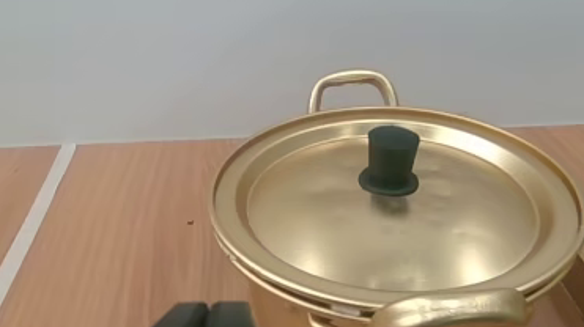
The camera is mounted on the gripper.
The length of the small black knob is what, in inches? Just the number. 1.3
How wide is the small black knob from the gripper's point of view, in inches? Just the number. 0.8
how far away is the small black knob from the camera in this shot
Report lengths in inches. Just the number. 10.5
